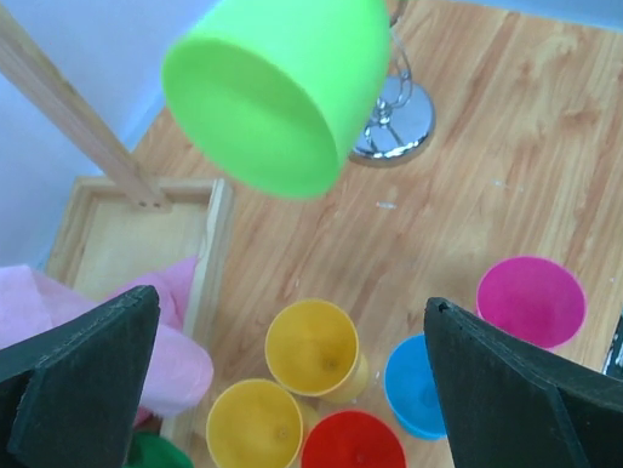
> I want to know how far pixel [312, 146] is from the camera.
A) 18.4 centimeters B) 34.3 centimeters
A)
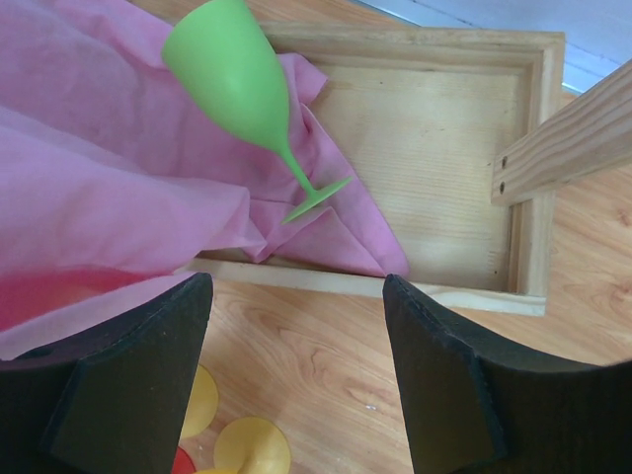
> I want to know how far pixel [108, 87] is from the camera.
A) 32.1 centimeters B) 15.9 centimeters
A)
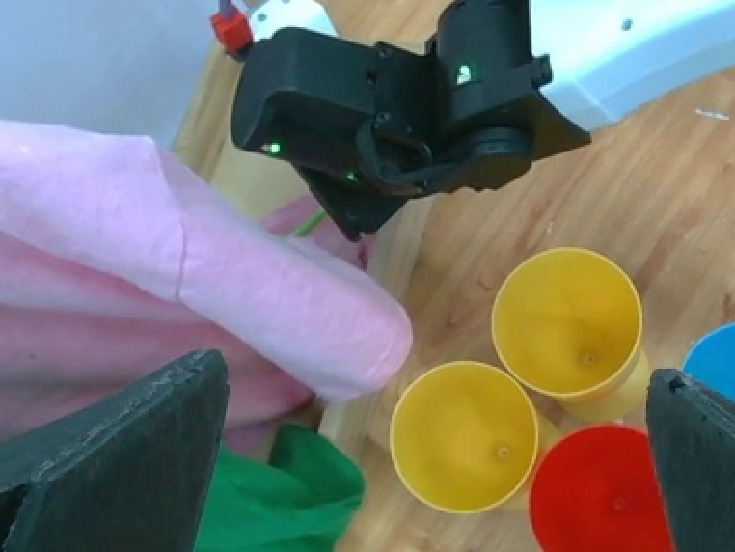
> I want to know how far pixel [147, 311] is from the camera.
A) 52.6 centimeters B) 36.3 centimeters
B)
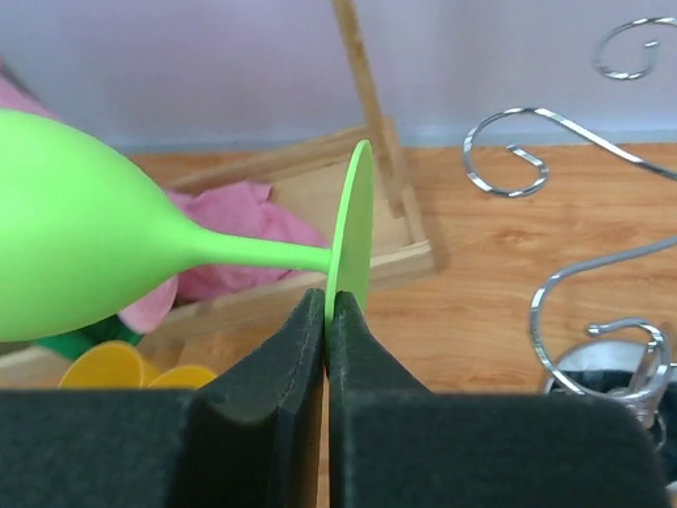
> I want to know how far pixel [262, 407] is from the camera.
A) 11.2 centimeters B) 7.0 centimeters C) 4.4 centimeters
B)
